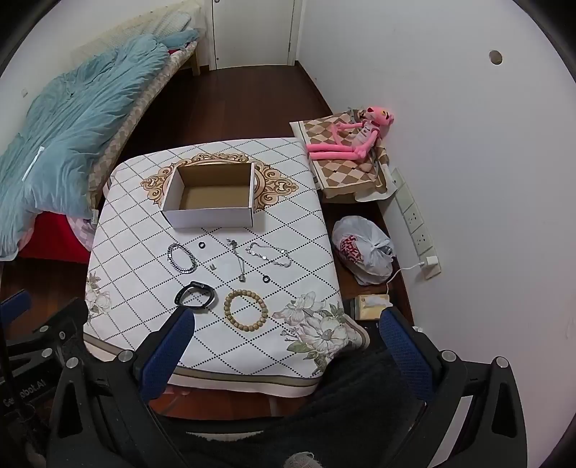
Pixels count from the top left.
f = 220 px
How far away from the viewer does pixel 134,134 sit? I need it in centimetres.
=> The camera is 122.3 centimetres from pixel 134,134.
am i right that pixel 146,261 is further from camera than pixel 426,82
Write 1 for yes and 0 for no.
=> 0
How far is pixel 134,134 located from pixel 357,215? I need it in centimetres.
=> Around 163.4 centimetres.
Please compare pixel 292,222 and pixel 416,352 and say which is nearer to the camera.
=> That's pixel 416,352.
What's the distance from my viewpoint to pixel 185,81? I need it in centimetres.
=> That's 163.5 centimetres.
